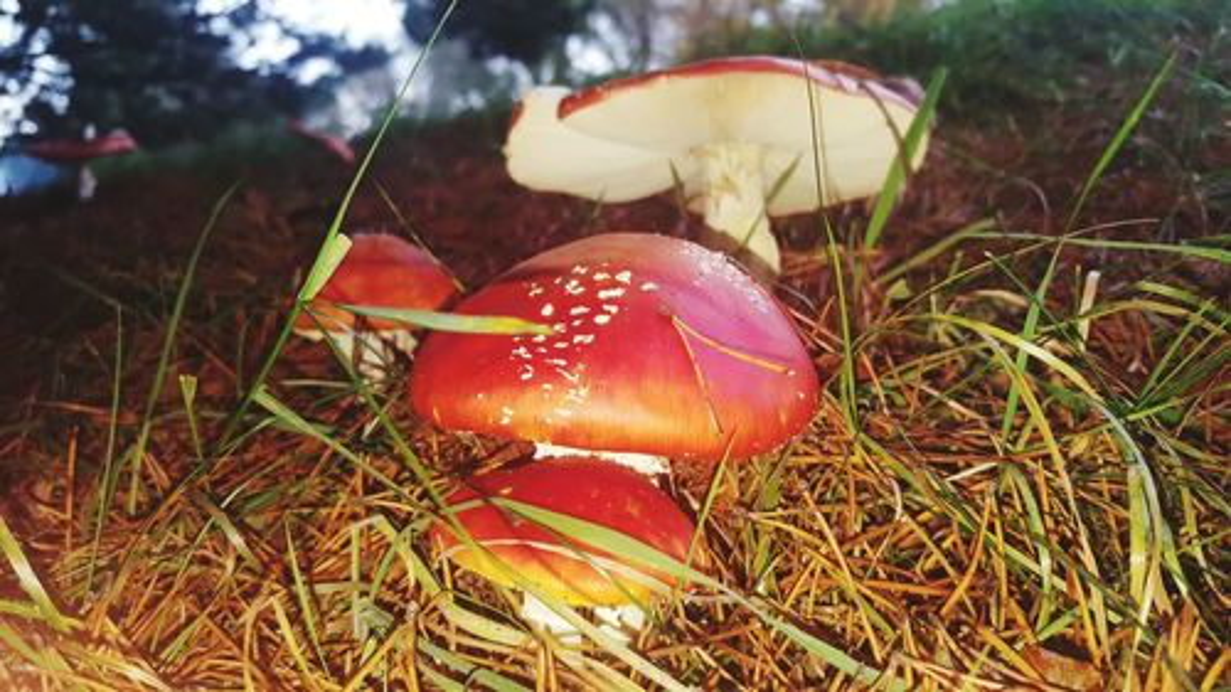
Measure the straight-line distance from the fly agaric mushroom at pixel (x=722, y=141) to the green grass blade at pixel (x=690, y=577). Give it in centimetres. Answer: 21.0 centimetres.
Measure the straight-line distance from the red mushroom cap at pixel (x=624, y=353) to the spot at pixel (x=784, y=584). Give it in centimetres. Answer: 7.2 centimetres.
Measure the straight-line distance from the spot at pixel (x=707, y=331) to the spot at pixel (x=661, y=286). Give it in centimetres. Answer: 1.5 centimetres.
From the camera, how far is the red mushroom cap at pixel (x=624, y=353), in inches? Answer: 9.7 inches.
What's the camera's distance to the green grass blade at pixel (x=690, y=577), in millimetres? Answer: 235 millimetres.
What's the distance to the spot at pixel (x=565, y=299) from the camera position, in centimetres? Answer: 25.7 centimetres.
